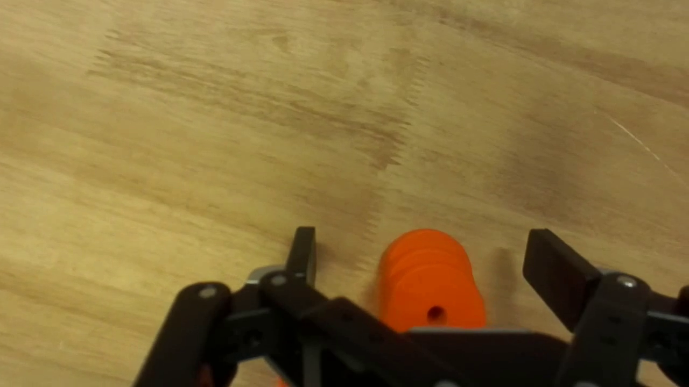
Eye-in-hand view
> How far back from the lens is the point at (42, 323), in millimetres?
149 mm.
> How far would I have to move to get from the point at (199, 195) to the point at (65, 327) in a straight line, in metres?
0.069 m.
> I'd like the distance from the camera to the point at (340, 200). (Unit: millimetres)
169 mm.
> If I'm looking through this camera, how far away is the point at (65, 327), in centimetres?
15.0 cm.
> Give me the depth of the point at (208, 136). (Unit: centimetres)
16.6 cm.
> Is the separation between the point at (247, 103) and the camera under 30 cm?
Yes.
